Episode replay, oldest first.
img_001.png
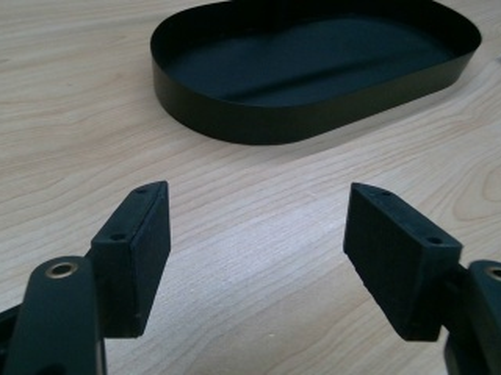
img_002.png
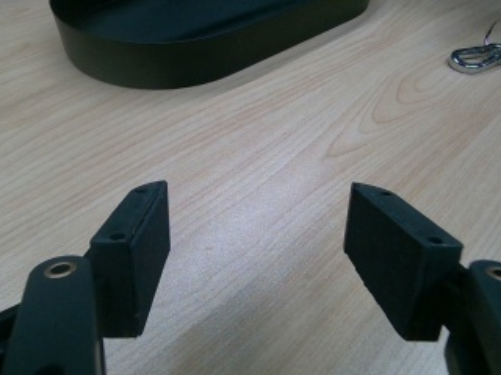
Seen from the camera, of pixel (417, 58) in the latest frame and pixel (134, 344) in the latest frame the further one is pixel (417, 58) in the latest frame.
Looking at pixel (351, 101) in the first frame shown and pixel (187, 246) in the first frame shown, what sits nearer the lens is pixel (187, 246) in the first frame shown.
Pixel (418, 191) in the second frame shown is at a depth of 0.174 m.
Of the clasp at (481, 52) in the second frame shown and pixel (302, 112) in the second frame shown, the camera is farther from the clasp at (481, 52) in the second frame shown.
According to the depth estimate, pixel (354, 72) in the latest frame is 0.243 m from the camera.
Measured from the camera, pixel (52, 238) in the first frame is 0.161 m away.
